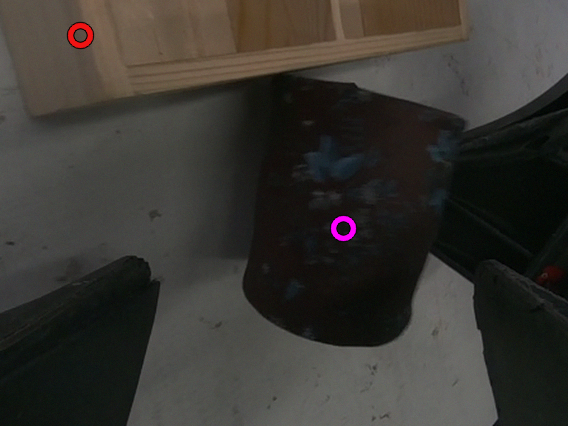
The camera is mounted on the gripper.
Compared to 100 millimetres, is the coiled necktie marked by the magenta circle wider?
No.
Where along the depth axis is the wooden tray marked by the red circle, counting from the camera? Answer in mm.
Approximately 121 millimetres.
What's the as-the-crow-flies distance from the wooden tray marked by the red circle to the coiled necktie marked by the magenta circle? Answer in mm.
Approximately 80 millimetres.
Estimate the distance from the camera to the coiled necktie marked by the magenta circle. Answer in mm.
Approximately 153 millimetres.
